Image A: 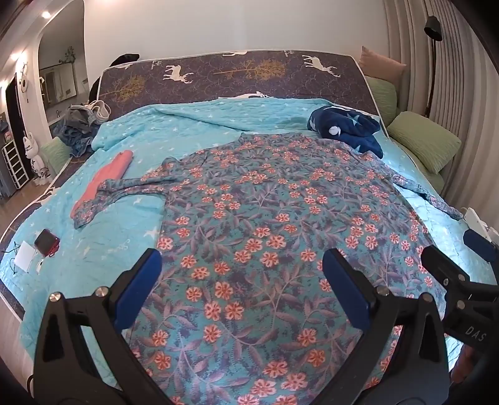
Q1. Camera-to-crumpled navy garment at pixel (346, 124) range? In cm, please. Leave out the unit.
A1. 45.2

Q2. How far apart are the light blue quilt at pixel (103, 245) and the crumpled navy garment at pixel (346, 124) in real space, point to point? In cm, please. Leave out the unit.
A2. 62.5

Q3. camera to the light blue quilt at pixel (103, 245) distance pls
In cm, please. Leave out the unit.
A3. 24.2

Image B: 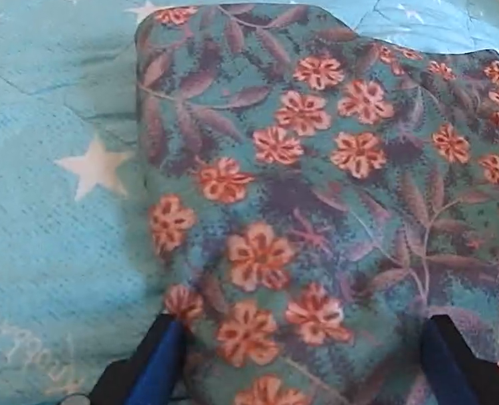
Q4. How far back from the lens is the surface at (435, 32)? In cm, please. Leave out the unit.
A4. 27.9

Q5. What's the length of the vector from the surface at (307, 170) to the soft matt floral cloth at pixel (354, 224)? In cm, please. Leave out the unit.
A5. 2.4

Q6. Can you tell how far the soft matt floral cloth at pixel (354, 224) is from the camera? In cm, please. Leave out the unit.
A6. 12.2

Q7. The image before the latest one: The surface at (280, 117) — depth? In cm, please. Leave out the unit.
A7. 83.1

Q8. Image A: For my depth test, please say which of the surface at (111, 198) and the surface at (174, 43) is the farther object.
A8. surface at (174, 43)

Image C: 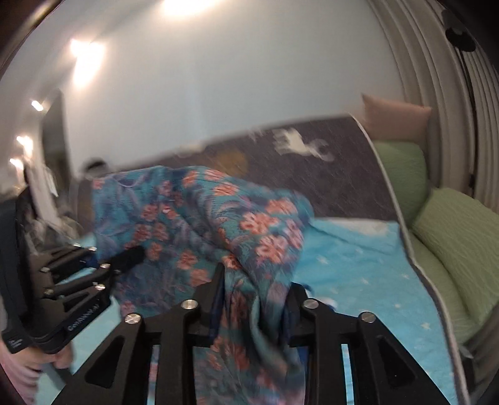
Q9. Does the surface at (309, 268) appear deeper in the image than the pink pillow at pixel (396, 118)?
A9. No.

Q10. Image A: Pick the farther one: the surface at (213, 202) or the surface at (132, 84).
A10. surface at (132, 84)

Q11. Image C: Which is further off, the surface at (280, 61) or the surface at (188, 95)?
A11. surface at (188, 95)

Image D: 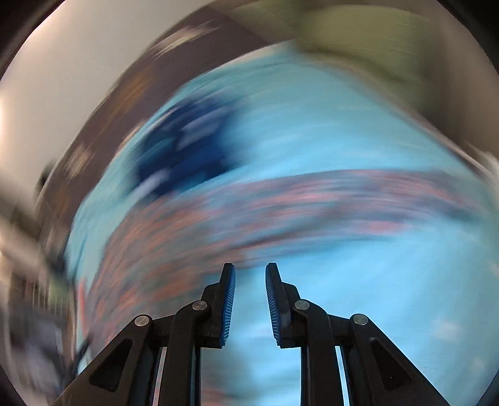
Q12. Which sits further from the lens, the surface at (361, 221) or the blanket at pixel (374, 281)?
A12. surface at (361, 221)

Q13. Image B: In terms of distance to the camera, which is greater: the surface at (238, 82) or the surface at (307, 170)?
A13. surface at (238, 82)

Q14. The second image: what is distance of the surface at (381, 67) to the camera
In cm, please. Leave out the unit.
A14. 16.7

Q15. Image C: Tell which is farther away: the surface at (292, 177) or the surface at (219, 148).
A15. surface at (219, 148)

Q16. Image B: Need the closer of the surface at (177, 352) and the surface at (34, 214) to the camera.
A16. surface at (177, 352)

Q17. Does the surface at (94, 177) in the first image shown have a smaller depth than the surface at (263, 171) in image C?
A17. Yes.

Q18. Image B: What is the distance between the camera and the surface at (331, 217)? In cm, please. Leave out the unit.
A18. 12.1

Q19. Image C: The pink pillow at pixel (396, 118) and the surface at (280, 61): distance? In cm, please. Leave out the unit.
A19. 68.7

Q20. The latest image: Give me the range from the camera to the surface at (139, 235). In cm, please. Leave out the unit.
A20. 29.9

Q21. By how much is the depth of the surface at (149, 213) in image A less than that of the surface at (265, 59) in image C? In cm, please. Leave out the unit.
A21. 51.6

